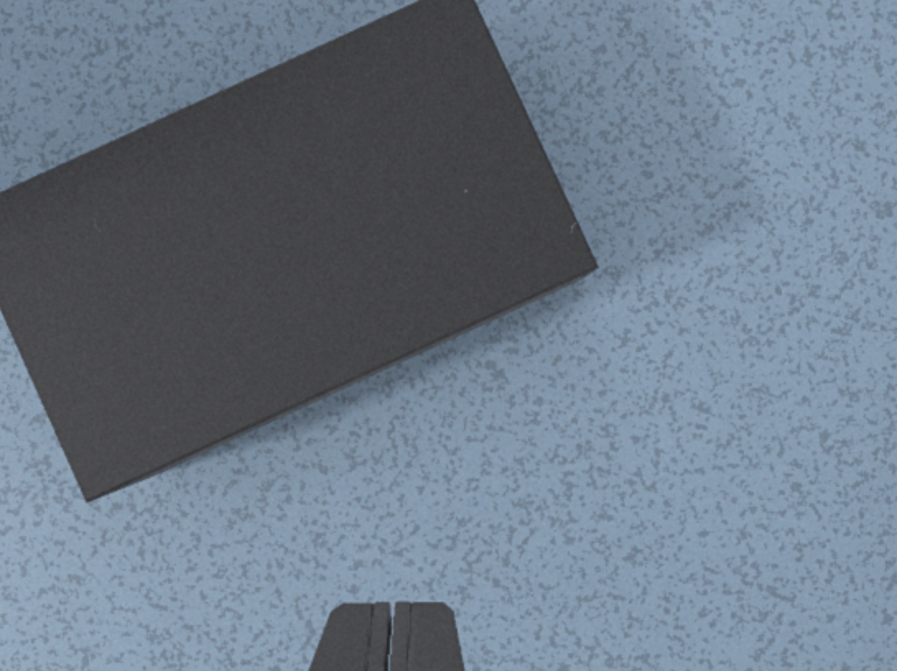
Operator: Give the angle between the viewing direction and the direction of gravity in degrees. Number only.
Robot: 3
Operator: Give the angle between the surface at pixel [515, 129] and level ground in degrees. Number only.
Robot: 0
